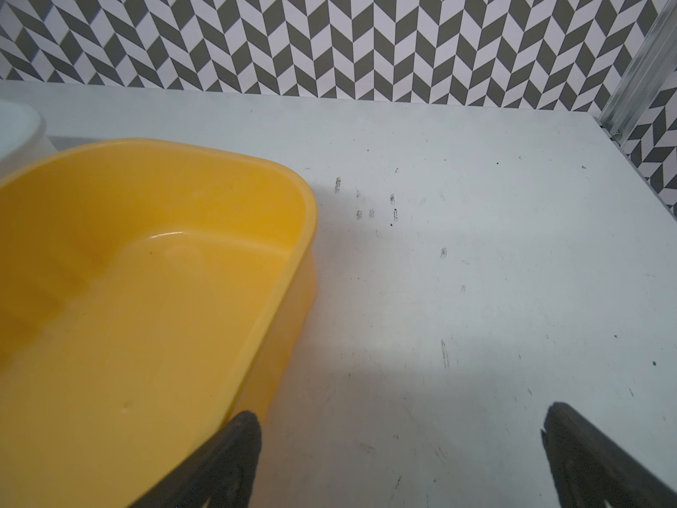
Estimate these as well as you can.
The camera is separated from the spot at <210, 183> by 218 millimetres.
Comparing how far the spot at <48, 306> and the spot at <480, 237> are from the camera, the nearer is the spot at <48, 306>.
The extra depth of the spot at <165, 159> over the spot at <320, 460> is 62 millimetres.
Taking depth into account, the spot at <480, 237> and the spot at <48, 306> are 305 millimetres apart.
